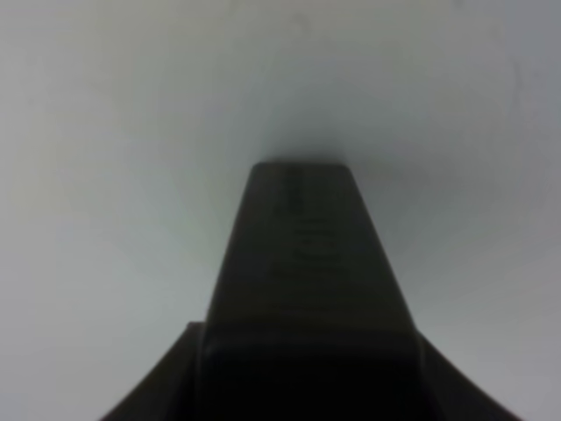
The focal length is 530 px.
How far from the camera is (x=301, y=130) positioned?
18.5 cm

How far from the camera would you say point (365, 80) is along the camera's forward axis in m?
0.180

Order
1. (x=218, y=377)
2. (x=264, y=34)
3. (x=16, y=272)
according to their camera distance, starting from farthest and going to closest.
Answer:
(x=16, y=272)
(x=264, y=34)
(x=218, y=377)

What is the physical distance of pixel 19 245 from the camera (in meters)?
0.198

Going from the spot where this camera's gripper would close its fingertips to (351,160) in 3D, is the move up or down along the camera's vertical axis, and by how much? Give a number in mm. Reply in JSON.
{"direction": "up", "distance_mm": 50}

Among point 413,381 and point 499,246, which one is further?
point 499,246

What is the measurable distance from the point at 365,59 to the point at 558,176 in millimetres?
79

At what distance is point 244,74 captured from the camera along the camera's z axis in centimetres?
17.9

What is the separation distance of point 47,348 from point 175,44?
128 mm

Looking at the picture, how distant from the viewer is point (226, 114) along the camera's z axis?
183 millimetres

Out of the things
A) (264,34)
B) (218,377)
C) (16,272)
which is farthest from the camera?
(16,272)

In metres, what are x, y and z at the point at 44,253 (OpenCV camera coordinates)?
(-0.088, 0.015, 0.199)

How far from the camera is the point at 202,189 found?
19.2 cm

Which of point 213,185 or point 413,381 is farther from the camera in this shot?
point 213,185

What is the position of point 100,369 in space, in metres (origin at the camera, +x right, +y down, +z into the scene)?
(-0.072, 0.062, 0.214)

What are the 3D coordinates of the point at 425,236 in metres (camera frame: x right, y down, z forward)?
(0.054, 0.008, 0.197)

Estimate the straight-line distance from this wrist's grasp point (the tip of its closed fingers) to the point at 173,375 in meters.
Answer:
0.036

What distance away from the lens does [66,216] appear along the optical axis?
0.638 feet

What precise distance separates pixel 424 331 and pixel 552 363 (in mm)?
53

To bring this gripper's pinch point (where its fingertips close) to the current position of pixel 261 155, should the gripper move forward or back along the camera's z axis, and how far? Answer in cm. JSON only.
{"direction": "forward", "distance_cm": 6.8}

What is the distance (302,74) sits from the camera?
179 millimetres

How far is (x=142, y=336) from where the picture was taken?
20.9cm

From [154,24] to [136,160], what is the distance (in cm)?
4.6

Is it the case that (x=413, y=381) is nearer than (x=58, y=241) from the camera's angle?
Yes

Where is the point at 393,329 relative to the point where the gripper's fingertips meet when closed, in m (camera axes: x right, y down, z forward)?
(0.014, -0.012, -0.032)

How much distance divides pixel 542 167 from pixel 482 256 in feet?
0.125

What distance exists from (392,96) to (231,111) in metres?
0.055
